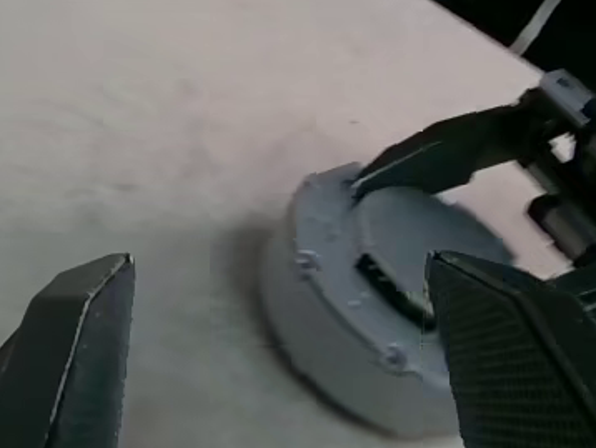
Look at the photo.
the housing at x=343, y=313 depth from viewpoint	17 cm
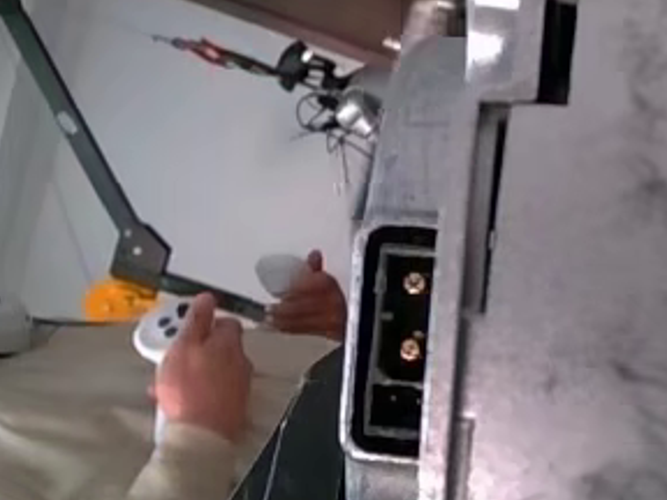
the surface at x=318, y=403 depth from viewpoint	8 cm
